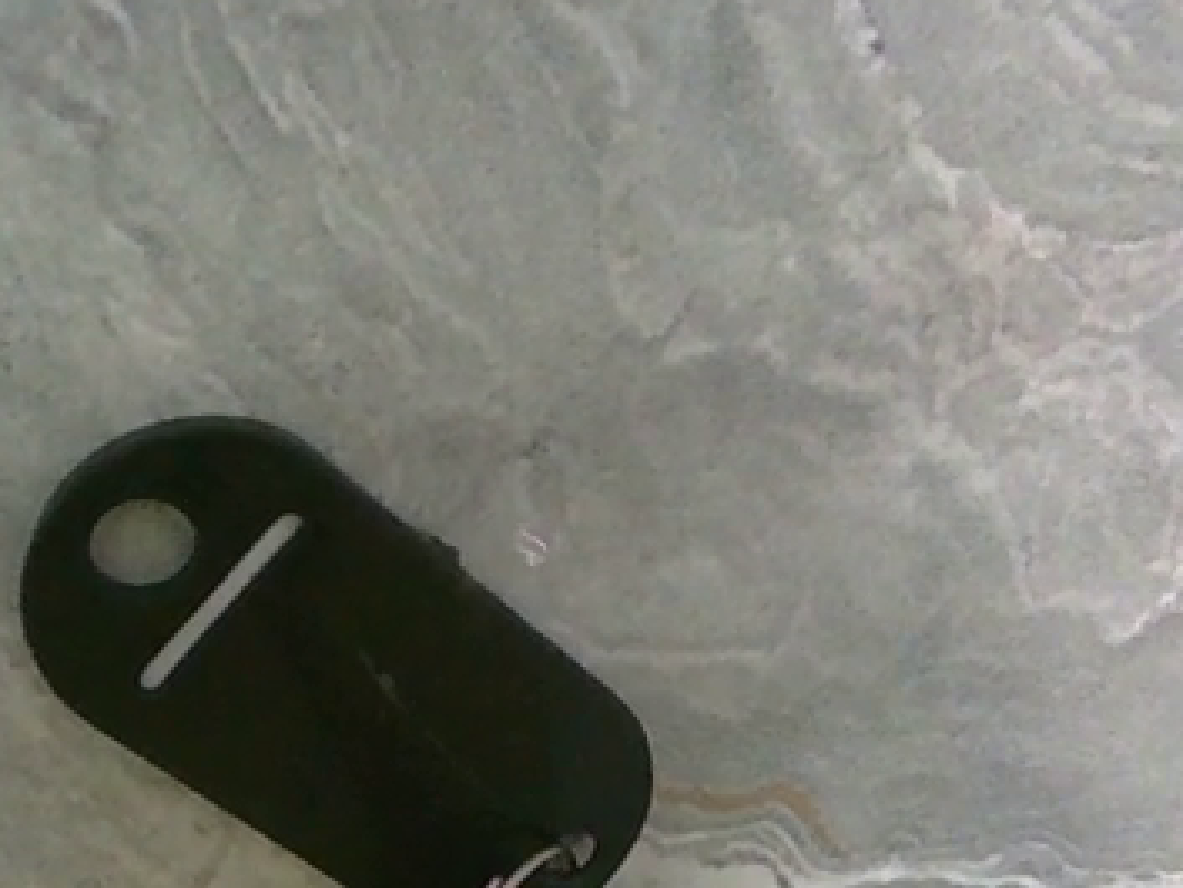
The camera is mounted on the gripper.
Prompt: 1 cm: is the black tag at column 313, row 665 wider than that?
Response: Yes

